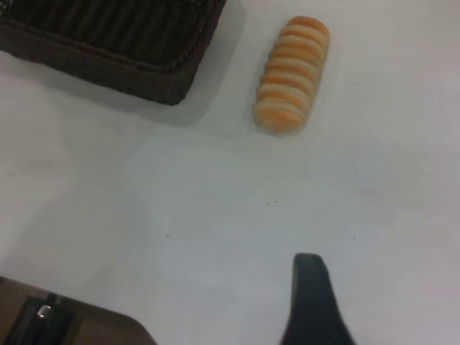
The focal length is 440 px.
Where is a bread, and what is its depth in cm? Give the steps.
Location: (291, 75)
Endpoints: (274, 133), (309, 17)
Apparent size = √((309 - 274)² + (133 - 17)²) = 121 px
Actual size ≈ 13.5 cm
Depth = focal length × actual size / apparent size = 440 × 13.5 / 121 = 49.1 cm
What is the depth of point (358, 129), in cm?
49.6
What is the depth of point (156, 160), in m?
0.49
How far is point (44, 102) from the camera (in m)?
0.52
